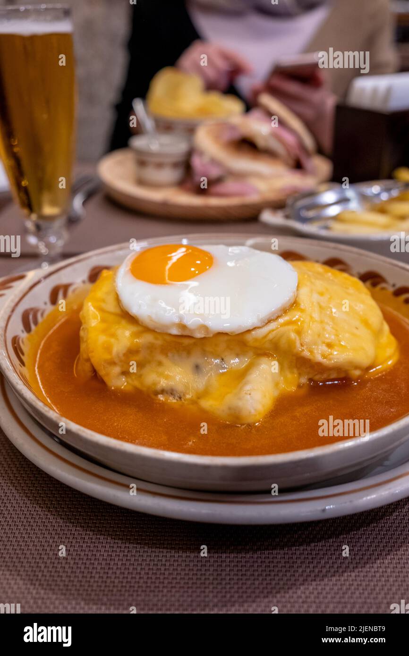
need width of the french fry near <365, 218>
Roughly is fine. around 1 centimeter
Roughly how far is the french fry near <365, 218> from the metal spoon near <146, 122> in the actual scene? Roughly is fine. around 32 centimeters
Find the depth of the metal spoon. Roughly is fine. around 81 centimeters
